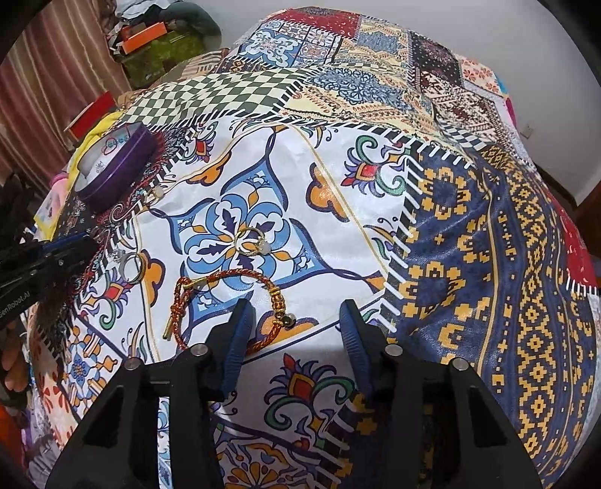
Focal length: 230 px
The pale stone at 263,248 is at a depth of 0.142 m.
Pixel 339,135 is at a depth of 0.146 m.
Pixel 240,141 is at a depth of 0.158 m.
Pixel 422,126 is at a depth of 0.186 m.
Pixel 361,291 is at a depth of 0.126 m.
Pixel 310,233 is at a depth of 0.143 m.
